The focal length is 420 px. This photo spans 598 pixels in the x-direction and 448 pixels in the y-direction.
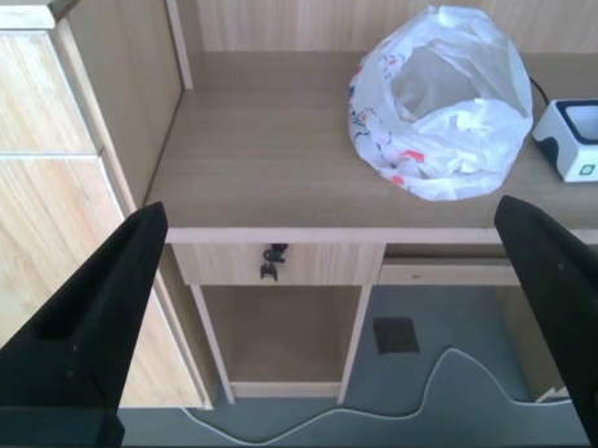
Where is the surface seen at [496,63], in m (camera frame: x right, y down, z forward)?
(0.297, -0.240, 0.644)

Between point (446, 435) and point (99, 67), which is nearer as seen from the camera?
point (99, 67)

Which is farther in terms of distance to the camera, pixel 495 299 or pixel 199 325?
pixel 495 299

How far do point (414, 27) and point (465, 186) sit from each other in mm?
272

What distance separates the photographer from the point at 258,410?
1047 mm

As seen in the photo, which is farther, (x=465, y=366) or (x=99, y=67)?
(x=465, y=366)

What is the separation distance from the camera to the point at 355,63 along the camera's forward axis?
2.608ft

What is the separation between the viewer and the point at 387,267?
2.026 feet

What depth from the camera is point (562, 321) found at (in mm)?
99

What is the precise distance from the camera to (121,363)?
100mm

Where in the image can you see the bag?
[443,102]

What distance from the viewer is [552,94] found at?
75.6 centimetres

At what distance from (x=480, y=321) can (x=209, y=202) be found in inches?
38.29

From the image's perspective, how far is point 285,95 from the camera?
723 mm

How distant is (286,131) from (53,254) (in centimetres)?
37.2

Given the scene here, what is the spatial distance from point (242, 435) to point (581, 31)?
1.117 m

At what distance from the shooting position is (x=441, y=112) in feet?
1.573

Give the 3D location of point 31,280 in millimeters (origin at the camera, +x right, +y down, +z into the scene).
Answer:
(-381, 80, 598)
